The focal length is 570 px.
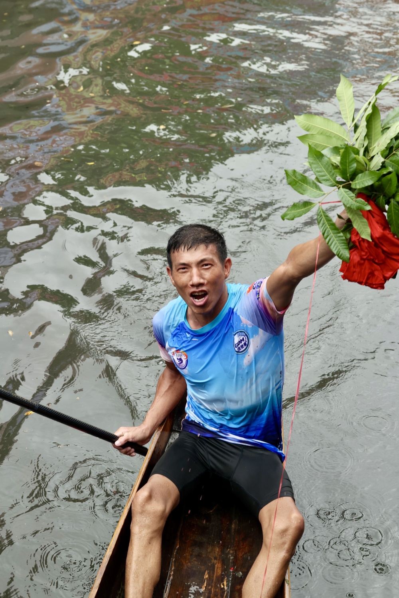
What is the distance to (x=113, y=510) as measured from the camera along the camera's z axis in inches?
180

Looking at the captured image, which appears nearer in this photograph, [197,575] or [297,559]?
[197,575]

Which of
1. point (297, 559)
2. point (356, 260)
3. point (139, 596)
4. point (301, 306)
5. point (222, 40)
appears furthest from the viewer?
point (222, 40)

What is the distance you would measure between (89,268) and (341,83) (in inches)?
194

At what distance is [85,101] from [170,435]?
26.5ft

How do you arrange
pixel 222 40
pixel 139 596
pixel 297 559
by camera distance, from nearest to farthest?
pixel 139 596
pixel 297 559
pixel 222 40

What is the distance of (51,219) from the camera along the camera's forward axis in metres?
7.93

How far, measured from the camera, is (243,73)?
450 inches

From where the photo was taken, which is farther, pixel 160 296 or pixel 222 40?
pixel 222 40

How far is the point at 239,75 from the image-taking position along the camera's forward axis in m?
11.4

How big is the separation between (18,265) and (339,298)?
12.9 ft

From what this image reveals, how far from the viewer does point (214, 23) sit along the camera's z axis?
44.6 ft

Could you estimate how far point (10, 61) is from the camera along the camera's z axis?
11828 mm

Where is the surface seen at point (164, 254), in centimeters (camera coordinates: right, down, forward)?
(-44, -57, 725)

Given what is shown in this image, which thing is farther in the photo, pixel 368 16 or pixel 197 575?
pixel 368 16

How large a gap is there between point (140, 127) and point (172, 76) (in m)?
2.21

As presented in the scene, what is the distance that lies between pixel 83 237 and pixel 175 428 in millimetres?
3835

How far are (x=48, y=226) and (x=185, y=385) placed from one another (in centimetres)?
433

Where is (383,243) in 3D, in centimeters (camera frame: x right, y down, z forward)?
(78, -23, 242)

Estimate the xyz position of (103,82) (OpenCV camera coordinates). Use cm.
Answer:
(-188, -426, 1124)

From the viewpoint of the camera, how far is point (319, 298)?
664cm

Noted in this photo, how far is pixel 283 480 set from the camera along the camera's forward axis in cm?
343

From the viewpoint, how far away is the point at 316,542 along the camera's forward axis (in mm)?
4328
